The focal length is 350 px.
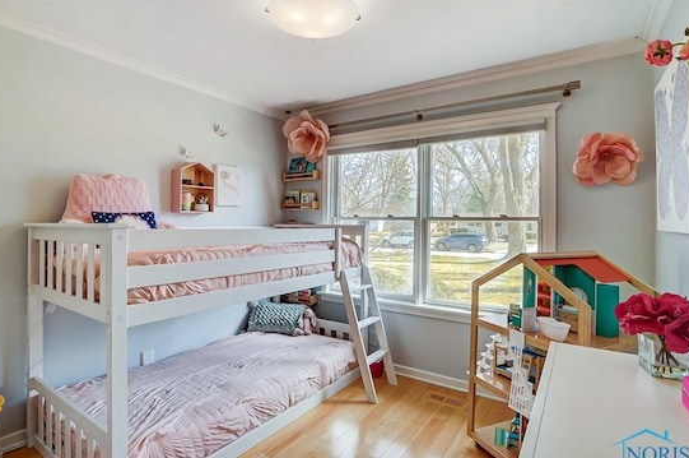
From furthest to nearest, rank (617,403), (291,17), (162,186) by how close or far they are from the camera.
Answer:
1. (162,186)
2. (291,17)
3. (617,403)

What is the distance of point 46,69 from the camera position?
2.12 meters

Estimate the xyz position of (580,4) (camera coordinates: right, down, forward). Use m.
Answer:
(1.22, -1.16, 1.77)

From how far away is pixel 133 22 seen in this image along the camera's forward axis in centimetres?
197

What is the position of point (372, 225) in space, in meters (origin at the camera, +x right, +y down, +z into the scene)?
(0.26, -0.04, 3.29)

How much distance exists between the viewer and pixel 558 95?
239cm

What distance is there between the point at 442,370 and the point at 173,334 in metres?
2.15

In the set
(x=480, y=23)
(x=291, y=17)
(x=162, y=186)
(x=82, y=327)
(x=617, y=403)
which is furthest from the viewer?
(x=162, y=186)

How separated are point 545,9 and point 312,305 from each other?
2.91 m

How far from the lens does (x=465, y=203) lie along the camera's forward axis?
110 inches

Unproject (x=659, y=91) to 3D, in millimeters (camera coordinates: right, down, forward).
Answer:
(1613, -706, 1756)

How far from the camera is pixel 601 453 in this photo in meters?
0.66

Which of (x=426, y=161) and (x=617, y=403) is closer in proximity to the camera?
(x=617, y=403)

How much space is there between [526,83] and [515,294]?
1.54 metres

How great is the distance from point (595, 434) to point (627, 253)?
78.1 inches

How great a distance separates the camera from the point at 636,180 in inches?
84.5

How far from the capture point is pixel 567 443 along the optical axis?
2.26 ft

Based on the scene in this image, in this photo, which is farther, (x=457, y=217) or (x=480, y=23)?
(x=457, y=217)

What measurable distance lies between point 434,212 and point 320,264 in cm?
110

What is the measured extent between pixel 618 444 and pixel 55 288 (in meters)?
2.35

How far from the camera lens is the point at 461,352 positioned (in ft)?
9.04

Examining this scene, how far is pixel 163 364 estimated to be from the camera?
260cm
